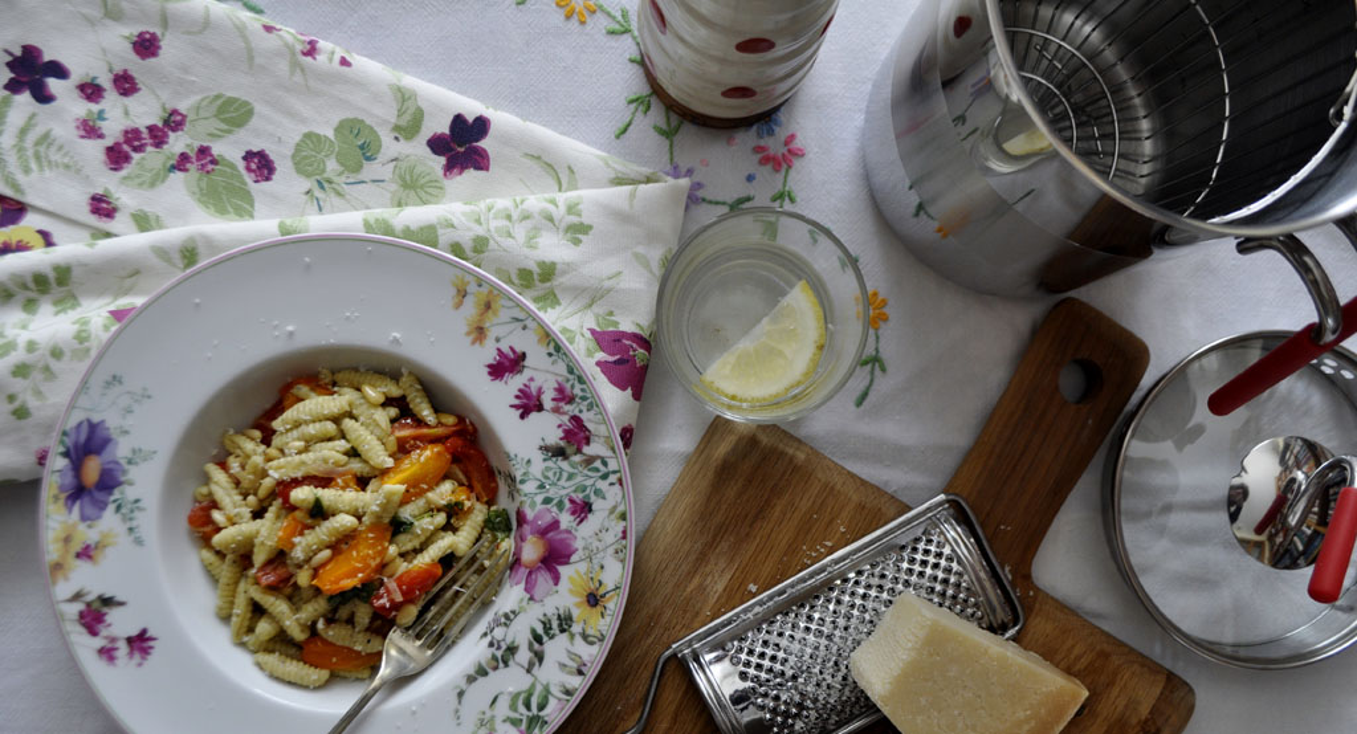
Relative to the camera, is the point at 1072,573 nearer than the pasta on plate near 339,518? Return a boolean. false
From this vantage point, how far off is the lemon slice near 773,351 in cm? 40.8 cm
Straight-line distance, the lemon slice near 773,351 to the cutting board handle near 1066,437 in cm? 14.0 cm
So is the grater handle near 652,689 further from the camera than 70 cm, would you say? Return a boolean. false
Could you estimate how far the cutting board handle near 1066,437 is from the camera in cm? 42.9 cm
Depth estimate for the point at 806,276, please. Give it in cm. 42.7 cm
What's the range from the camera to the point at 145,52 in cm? 40.4 cm
